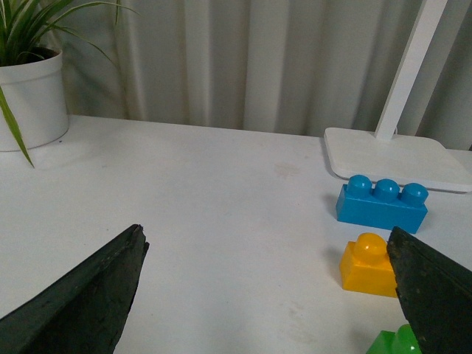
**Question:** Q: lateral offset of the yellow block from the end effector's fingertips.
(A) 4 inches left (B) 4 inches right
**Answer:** (B) 4 inches right

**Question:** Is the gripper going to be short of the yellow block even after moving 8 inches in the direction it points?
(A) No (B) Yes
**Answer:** (A) No

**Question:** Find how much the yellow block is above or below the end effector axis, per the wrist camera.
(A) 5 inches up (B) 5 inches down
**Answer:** (B) 5 inches down

